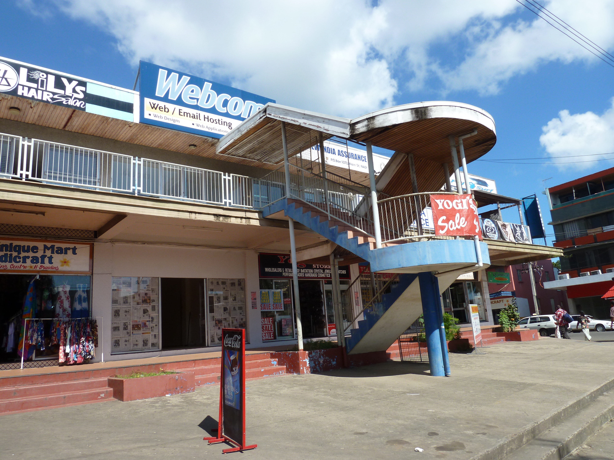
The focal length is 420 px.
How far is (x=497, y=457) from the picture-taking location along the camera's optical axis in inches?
182

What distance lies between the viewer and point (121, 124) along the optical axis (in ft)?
39.1

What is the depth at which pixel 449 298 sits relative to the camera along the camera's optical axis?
21.4 metres

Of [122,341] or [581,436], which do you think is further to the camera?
[122,341]

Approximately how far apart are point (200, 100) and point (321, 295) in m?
8.61

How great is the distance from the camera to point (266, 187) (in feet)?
49.4

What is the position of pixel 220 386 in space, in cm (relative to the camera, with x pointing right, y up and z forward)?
(-126, -227, 611)

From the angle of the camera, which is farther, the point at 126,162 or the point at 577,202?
the point at 577,202

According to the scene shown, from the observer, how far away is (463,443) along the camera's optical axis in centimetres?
484

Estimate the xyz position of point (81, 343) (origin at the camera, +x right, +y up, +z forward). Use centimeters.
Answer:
(-566, -286, 1058)

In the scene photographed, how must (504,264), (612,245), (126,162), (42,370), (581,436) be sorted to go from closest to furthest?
(581,436)
(42,370)
(126,162)
(504,264)
(612,245)

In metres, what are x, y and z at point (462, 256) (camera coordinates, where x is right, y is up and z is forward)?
(3.22, -0.56, 8.69)

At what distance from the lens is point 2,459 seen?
4.58 metres

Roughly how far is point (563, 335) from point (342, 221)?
15798 millimetres

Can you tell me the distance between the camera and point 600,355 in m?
12.7

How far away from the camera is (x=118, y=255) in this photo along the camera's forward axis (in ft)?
40.3

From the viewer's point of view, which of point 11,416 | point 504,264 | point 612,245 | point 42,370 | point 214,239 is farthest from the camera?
point 612,245

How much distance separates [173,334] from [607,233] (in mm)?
39749

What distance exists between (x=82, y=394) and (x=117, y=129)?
7490mm

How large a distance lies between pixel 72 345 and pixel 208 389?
4.08 m

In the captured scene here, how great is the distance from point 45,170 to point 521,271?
124ft

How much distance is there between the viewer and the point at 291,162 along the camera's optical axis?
15.2 metres
